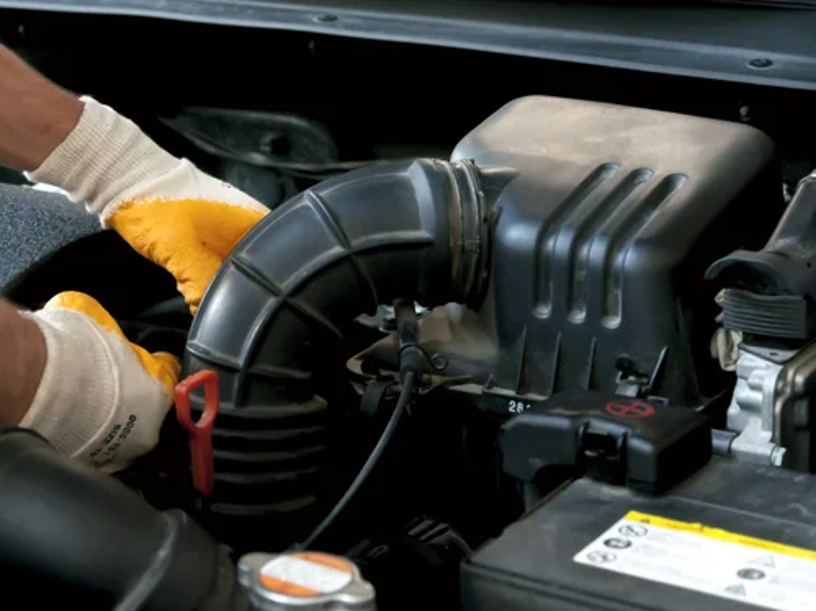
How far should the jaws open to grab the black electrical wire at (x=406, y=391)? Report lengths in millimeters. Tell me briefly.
Side to side, the width of the black electrical wire at (x=406, y=391) is about 6 mm.

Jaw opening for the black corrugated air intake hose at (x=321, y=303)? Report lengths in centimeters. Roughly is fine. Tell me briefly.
The width across the black corrugated air intake hose at (x=321, y=303) works out to 9 cm.

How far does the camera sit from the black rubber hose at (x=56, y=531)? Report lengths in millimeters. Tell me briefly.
The range from the camera to the black rubber hose at (x=56, y=531) is 1180 mm.

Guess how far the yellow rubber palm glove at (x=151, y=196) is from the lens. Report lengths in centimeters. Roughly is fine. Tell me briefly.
Looking through the camera, the yellow rubber palm glove at (x=151, y=196) is about 163 cm away.

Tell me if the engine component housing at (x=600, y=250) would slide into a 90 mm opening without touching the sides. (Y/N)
N

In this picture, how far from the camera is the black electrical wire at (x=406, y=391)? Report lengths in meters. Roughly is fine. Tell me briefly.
From the viewpoint of this photo, the black electrical wire at (x=406, y=391) is 1.37 m away.

